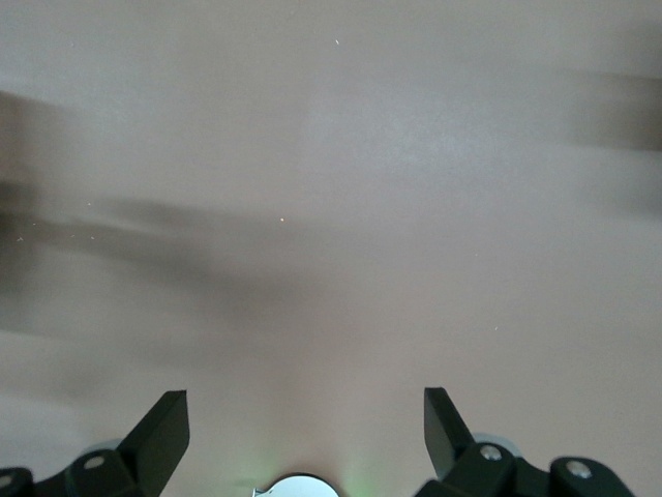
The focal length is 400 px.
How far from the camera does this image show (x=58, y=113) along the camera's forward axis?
616 mm

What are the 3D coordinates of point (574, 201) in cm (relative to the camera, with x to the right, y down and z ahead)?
(36.9, -7.5, 60.9)

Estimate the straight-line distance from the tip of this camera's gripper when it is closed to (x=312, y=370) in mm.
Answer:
538

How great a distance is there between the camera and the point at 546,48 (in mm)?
569

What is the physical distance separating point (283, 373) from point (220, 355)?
112 millimetres

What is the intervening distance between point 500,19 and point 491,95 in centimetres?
10.4

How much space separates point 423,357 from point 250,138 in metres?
0.450

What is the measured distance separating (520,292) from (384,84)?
0.389 metres

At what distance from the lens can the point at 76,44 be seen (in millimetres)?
595

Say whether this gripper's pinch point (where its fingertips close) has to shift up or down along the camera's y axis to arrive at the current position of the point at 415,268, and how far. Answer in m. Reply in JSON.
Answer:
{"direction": "up", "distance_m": 0.030}

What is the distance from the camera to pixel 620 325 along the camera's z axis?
2.111 ft

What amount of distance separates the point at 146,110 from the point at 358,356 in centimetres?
51.6

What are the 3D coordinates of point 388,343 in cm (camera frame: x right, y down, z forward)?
(9.1, 15.5, 66.6)

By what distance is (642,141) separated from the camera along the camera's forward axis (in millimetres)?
587

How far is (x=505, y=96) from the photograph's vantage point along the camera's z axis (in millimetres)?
584

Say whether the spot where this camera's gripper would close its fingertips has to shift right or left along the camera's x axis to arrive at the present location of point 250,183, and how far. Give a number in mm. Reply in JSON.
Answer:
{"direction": "left", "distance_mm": 118}

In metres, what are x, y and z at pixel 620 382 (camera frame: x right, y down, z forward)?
(0.479, 0.221, 0.662)

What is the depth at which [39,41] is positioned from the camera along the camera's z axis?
596mm

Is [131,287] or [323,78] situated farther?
[131,287]

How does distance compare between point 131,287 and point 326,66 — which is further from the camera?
point 131,287

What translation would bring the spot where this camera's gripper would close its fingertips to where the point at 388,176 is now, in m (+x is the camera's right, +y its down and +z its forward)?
(0.095, -0.172, 0.450)

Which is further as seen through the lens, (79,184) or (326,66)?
(79,184)

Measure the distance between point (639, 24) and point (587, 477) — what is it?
70.1 cm

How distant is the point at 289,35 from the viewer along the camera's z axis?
0.581 meters

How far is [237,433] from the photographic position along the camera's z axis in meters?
0.712
